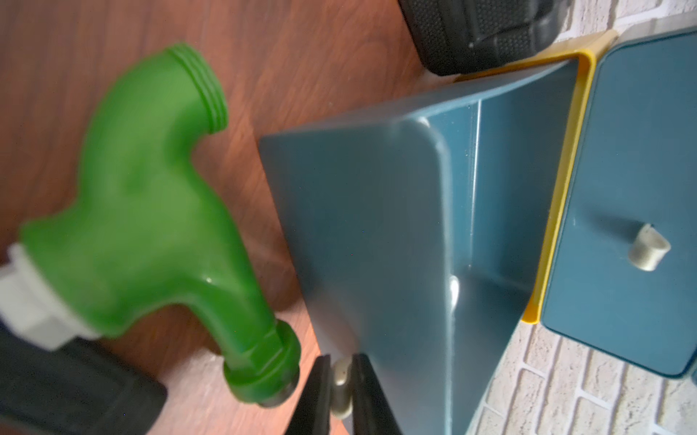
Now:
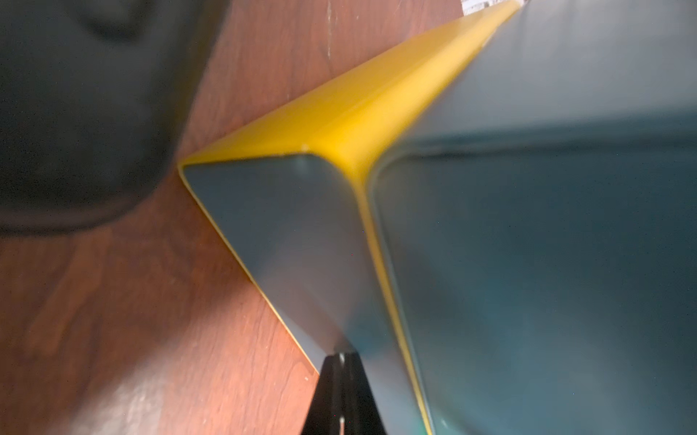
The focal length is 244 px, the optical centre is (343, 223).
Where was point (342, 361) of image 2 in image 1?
on the gripper
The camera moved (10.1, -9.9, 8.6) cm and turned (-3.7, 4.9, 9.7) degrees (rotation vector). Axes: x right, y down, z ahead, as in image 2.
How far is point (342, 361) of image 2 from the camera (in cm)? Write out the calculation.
Match in image 1: it moves with the camera, so can't triangulate
Depth by eye ≈ 8.5 cm
